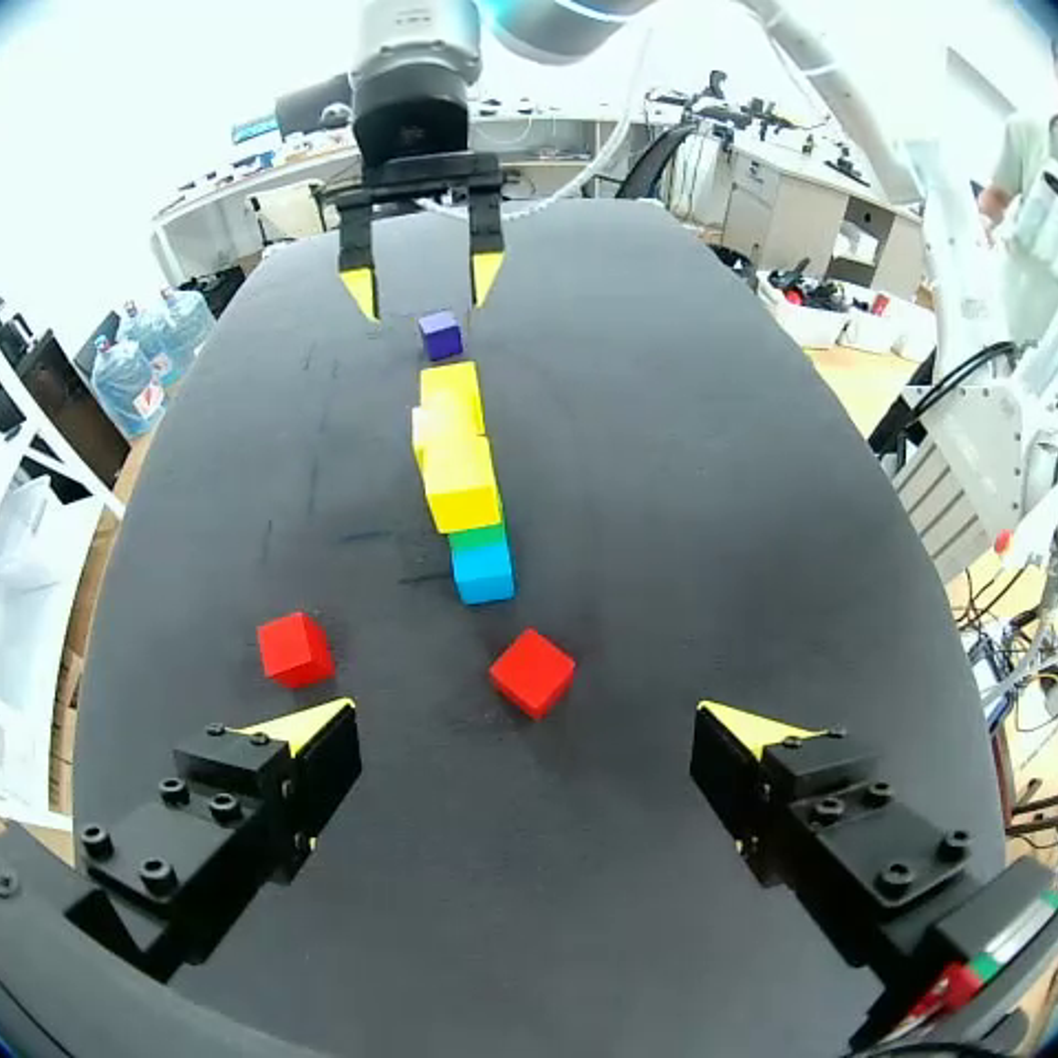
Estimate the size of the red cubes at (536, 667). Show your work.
Physical span ≈ 3.6 cm
Edge pixels: (509, 702), (556, 643)
Span in the image = √((556 - 509)² + (702 - 643)²) = 75 px
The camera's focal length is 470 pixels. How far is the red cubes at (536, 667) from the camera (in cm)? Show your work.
Depth = focal length × physical span / span in the image = 470 × 3.6 / 75 = 22.6 cm
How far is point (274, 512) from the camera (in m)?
0.30
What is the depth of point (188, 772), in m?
0.06
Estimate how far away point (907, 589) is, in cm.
25.4
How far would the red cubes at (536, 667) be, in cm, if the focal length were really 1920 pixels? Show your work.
Depth = focal length × physical span / span in the image = 1920 × 3.6 / 75 = 92.2 cm
